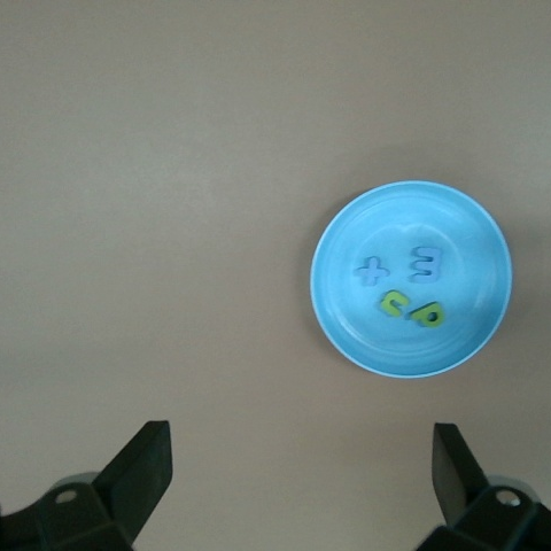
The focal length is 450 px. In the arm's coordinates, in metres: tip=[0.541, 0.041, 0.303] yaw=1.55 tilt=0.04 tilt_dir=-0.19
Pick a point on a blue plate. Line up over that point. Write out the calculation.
Blue plate: pixel (411, 270)
Where the gripper would land: (321, 306)
Error right in the picture ≈ 0.094 m
Error up in the picture ≈ 0.033 m
Picture right, in the arm's axes = (cos(yaw), sin(yaw)) = (cos(1.55), sin(1.55)) = (0.021, 1.000)
Picture up, in the arm's axes = (-sin(yaw), cos(yaw)) = (-1.000, 0.021)
Move = error right × picture right + error up × picture up = 0.094 × (0.021, 1.000) + 0.033 × (-1.000, 0.021) = (-0.031, 0.095) m
Target = tip + move = (0.541, 0.041) + (-0.031, 0.095) = (0.510, 0.136) m
Distance to move = √((-0.031)² + 0.095²) = 0.100 m
Lined up before moving (within 0.02 m)? 0.100 ≥ 0.02, so no
